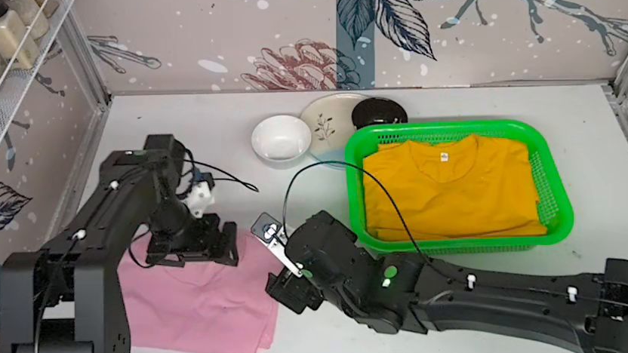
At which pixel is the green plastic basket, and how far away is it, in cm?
(555, 212), 94.7 cm
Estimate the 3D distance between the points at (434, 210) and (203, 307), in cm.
43.1
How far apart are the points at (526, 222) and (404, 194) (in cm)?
22.0
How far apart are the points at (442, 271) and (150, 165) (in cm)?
36.2
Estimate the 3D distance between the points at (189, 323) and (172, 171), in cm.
32.1
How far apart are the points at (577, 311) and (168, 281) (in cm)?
67.8
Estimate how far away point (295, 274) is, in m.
0.721
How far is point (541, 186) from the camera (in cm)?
98.8
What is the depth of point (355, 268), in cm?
62.0
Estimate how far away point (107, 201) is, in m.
0.579
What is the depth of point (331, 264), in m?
0.607
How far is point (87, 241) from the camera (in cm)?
51.2
